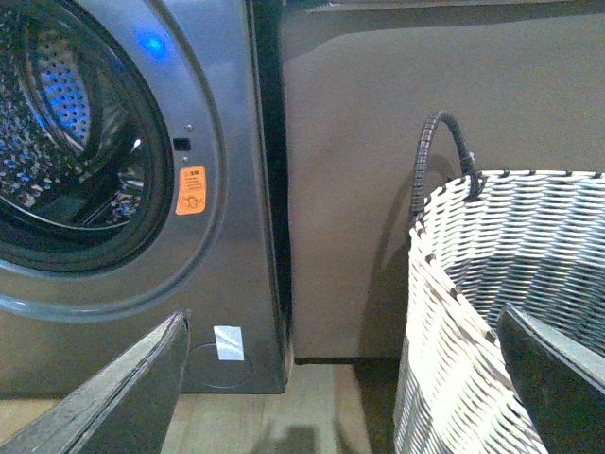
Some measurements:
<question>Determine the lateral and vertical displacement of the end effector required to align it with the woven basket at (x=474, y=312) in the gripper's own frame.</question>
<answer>right 9.3 cm, then down 8.3 cm</answer>
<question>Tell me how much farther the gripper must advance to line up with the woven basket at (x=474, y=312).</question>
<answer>about 9.3 cm</answer>
